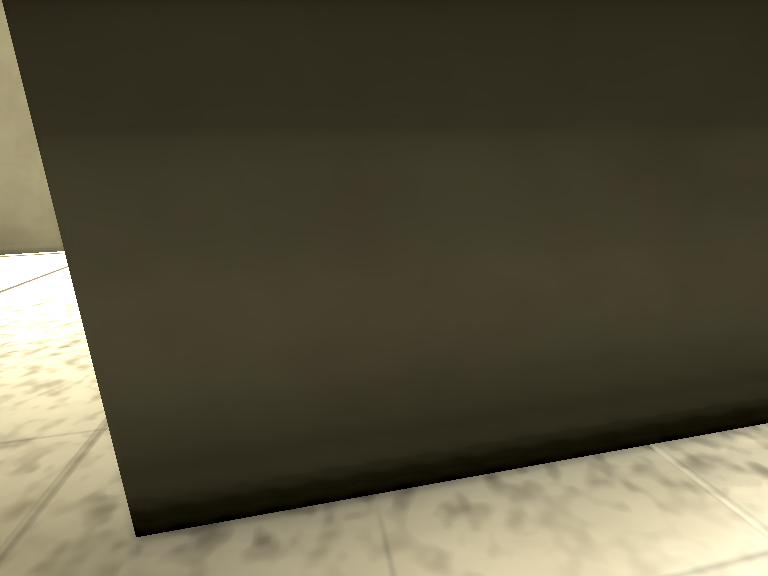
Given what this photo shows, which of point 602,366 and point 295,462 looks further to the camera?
point 602,366

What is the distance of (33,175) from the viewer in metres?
3.413

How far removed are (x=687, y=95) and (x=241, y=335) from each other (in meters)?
0.814

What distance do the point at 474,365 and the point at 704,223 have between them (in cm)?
49.4

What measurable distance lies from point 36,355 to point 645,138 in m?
1.859

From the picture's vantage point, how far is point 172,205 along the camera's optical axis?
0.540 m

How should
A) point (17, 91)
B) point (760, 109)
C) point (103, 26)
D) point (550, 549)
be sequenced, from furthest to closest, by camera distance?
point (17, 91) → point (760, 109) → point (550, 549) → point (103, 26)

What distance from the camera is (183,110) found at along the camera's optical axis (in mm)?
514

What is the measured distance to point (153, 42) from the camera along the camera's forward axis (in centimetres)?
48.9

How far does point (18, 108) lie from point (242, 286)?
13.629 feet

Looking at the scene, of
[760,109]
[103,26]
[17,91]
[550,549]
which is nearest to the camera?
[103,26]

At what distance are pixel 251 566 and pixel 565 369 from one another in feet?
2.040

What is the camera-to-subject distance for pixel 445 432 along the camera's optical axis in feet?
2.388

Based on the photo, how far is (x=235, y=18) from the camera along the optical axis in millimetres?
499

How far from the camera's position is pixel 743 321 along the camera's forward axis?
0.804 m

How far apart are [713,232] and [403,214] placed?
591 mm

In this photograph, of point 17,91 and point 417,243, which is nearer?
point 417,243

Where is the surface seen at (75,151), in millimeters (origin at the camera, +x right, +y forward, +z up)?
(-390, 502, 173)

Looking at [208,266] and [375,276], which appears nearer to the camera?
[208,266]

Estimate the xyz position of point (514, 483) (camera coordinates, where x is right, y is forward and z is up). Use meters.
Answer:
(0.246, 0.747, -0.368)

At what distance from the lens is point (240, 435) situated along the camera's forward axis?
648 millimetres

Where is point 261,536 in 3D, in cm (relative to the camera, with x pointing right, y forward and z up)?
(-20.1, 65.2, -40.8)

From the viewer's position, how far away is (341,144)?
56.3 cm
